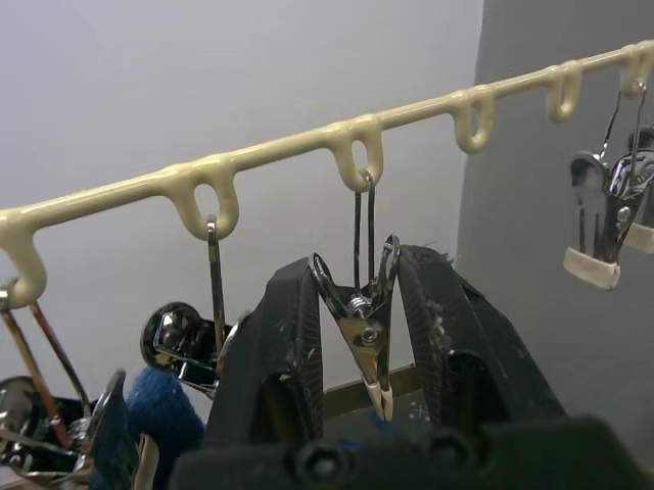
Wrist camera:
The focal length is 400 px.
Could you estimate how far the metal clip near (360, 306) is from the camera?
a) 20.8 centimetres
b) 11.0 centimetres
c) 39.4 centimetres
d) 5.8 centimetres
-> b
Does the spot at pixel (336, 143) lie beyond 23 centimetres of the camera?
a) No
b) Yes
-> a
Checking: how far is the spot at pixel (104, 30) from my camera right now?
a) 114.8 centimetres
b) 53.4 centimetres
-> b
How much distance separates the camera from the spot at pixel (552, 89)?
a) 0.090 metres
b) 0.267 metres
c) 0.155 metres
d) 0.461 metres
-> c
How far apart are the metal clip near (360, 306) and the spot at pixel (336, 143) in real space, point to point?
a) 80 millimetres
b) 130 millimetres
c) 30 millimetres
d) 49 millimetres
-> d
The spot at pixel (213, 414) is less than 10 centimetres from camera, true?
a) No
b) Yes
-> b
